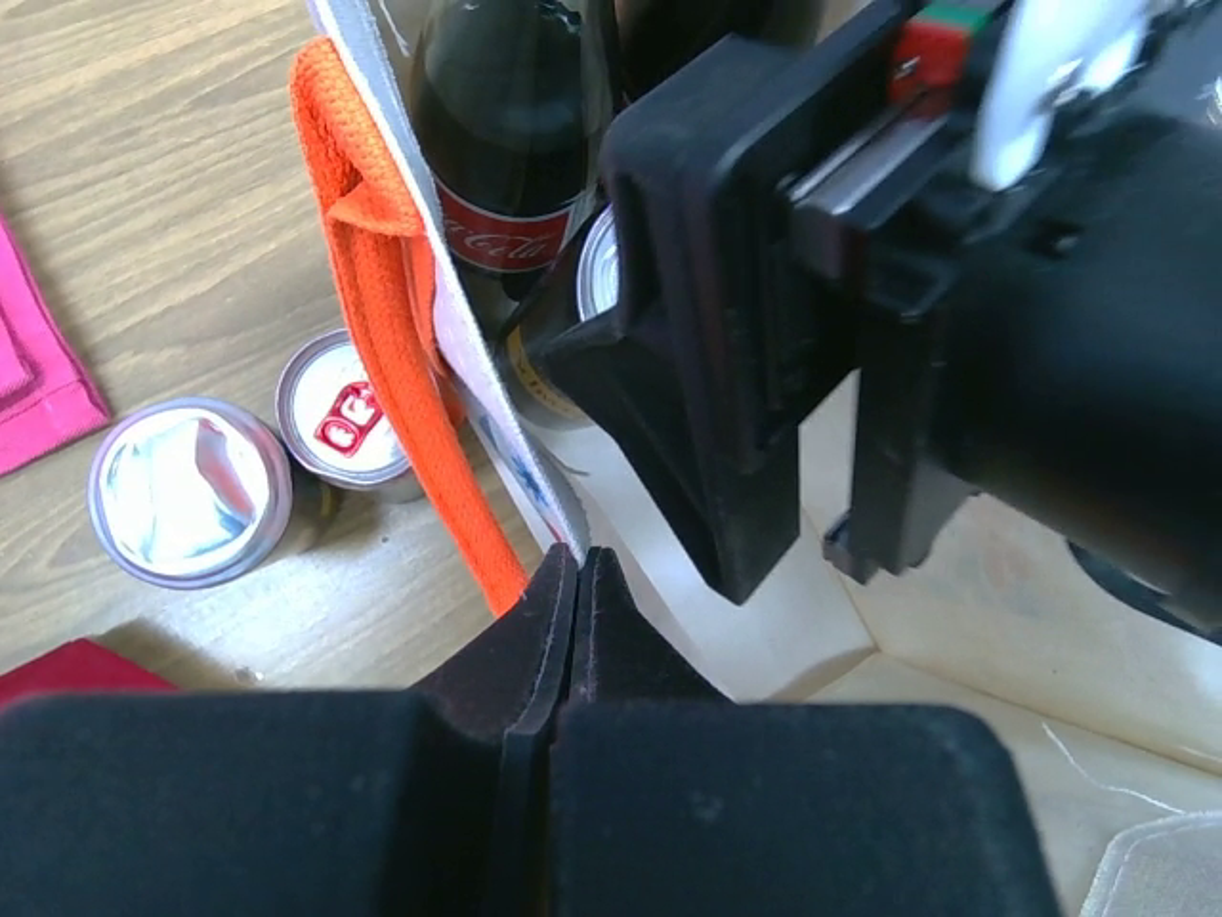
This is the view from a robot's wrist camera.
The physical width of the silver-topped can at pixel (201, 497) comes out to 2.2in.
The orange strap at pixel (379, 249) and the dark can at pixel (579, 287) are 2.2in apart.
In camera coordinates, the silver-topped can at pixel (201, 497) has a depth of 8.4in.
